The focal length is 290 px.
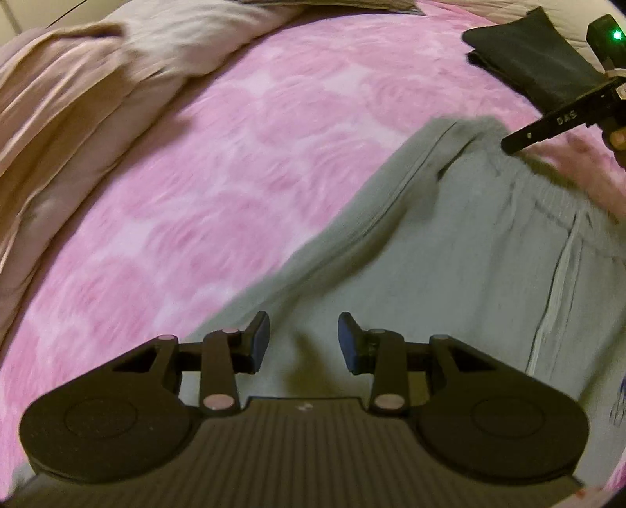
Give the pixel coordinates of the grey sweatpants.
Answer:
(450, 254)

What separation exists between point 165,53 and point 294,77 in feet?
0.60

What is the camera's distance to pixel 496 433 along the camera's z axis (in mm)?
42

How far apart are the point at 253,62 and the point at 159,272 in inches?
13.13

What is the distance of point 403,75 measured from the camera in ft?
1.03

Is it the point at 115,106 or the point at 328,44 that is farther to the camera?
the point at 328,44

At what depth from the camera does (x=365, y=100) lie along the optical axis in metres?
0.30

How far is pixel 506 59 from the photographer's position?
0.902 feet

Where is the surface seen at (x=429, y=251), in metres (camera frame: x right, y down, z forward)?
(0.082, 0.000, 0.180)

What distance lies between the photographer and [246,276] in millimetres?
223

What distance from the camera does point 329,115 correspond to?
0.954ft

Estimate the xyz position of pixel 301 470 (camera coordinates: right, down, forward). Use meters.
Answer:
(-0.001, 0.040, 0.041)

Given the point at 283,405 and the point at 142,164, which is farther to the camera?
the point at 142,164

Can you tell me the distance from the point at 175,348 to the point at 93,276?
0.23 metres

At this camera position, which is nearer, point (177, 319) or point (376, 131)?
point (177, 319)

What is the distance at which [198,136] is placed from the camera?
0.30 metres

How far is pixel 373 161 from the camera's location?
10.01 inches

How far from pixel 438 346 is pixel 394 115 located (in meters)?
0.27
